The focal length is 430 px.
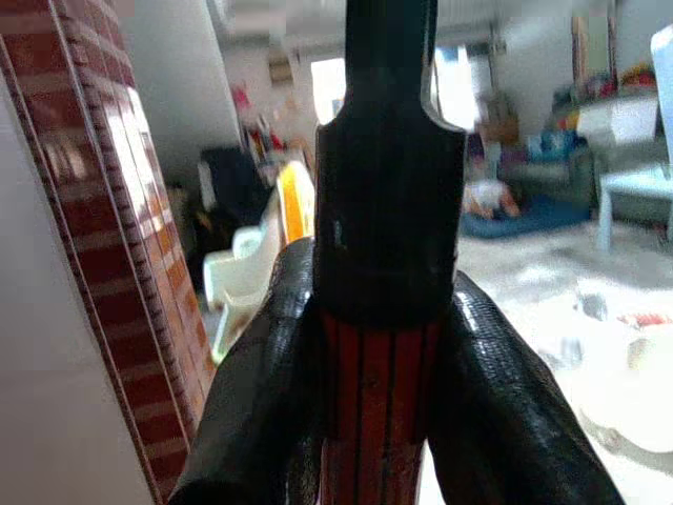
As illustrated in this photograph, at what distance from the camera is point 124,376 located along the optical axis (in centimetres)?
47.2

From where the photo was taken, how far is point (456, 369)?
0.197 ft

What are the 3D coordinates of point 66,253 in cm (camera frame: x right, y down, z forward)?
(-27.7, 0.1, 43.6)

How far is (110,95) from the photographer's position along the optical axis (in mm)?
448

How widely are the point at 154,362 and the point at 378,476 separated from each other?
0.457 meters

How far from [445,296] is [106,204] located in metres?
0.444

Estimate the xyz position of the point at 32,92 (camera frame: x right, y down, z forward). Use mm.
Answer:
(-282, -147, 394)

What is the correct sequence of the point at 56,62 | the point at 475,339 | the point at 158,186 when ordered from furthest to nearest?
the point at 158,186 > the point at 56,62 > the point at 475,339

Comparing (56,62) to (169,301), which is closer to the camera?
(56,62)

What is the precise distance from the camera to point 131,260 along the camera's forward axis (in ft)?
1.465

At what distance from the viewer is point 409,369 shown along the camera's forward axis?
2.56 inches

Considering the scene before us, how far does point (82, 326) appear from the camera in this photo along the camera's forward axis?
1.501 ft

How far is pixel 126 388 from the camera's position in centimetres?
47.6

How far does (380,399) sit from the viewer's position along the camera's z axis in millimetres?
67

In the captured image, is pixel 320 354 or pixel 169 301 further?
pixel 169 301

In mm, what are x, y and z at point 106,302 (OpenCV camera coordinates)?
(-245, 54, 452)

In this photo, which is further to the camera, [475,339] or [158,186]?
[158,186]

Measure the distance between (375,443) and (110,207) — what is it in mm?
434

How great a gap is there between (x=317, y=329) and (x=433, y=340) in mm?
18

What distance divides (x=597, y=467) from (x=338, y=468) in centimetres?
4.2

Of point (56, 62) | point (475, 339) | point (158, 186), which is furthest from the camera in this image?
point (158, 186)

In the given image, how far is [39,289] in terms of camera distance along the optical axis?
0.445 m

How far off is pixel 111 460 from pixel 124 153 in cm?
35.4
